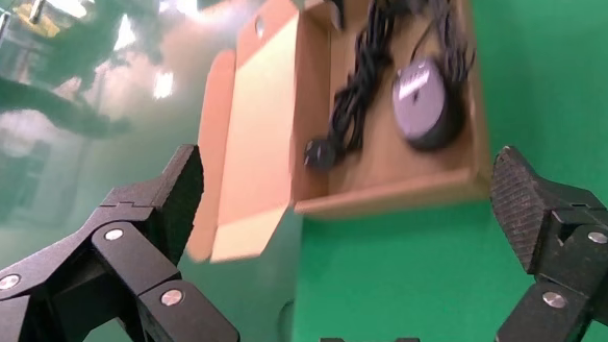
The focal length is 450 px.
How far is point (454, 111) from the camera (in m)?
0.390
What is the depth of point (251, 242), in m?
0.516
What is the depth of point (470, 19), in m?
0.421
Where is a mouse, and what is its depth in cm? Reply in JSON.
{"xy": [427, 105], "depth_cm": 39.2}
